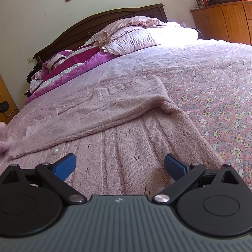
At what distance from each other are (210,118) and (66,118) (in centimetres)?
33.0

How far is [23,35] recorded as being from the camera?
159.5 centimetres

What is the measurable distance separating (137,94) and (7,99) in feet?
9.371

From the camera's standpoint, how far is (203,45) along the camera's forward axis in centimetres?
65.7

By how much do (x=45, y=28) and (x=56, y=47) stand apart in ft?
1.433

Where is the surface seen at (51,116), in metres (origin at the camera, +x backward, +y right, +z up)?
(-0.430, -0.244, 0.031)

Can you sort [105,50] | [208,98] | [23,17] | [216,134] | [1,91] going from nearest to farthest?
[216,134] → [208,98] → [105,50] → [23,17] → [1,91]

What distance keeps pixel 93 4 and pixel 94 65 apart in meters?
1.379

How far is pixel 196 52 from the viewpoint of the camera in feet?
1.790

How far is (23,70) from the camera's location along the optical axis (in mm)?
1936

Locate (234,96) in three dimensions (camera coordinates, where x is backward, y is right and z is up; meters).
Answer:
(-0.199, 0.194, 0.049)

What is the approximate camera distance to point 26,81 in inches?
80.49

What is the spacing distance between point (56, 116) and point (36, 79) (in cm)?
190.8

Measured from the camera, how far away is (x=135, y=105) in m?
0.260

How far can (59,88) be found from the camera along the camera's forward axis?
1.064 metres

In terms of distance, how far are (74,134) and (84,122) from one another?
0.040 meters

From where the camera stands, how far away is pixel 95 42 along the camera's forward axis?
1612 mm

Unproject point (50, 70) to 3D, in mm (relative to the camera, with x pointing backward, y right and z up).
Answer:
(-1692, -1043, 756)

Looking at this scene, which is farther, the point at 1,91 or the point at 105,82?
the point at 1,91

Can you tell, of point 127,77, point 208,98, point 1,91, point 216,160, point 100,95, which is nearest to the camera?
point 216,160

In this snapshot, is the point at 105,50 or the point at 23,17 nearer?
the point at 105,50

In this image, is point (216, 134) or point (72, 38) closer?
point (216, 134)

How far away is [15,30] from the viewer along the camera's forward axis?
4.895 feet
